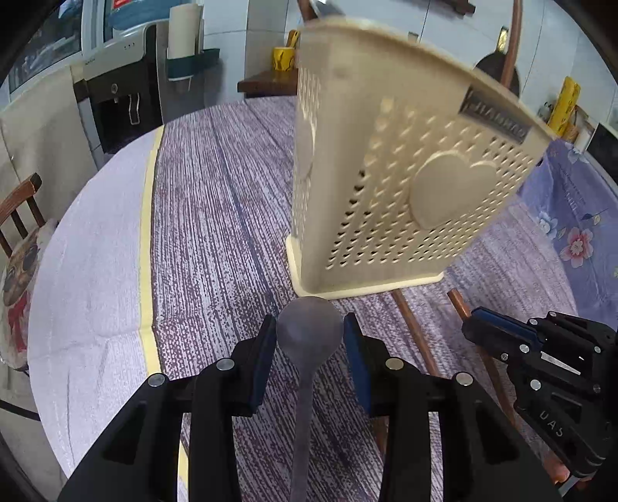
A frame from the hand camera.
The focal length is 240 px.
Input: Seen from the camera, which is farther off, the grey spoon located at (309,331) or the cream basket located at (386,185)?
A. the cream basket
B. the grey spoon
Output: B
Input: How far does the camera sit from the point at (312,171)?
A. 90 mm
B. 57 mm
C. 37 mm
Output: A
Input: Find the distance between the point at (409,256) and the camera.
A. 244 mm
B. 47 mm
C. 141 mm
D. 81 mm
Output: C
